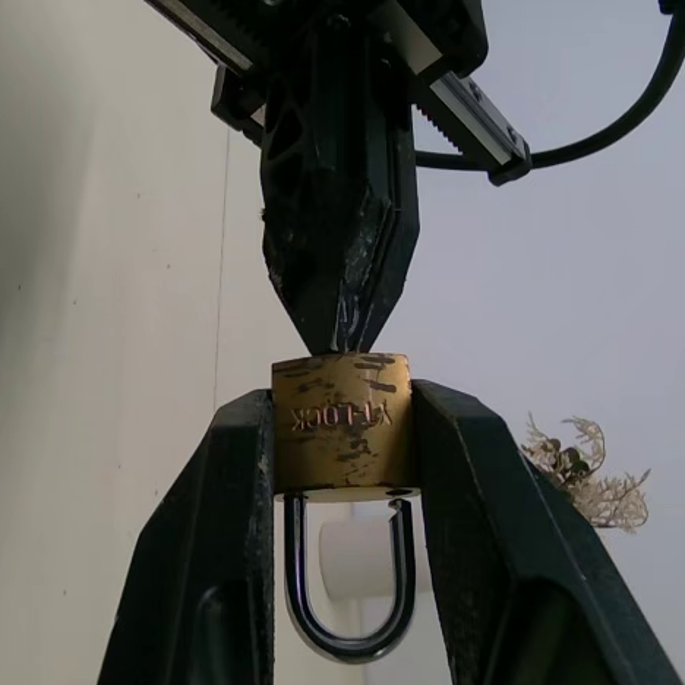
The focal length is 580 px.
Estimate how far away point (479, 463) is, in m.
0.071
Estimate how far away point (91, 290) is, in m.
0.270
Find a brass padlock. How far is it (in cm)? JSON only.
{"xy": [341, 419], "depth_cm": 9.3}
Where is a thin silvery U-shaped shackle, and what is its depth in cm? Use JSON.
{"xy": [357, 649], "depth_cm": 9.2}
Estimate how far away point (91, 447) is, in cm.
24.7
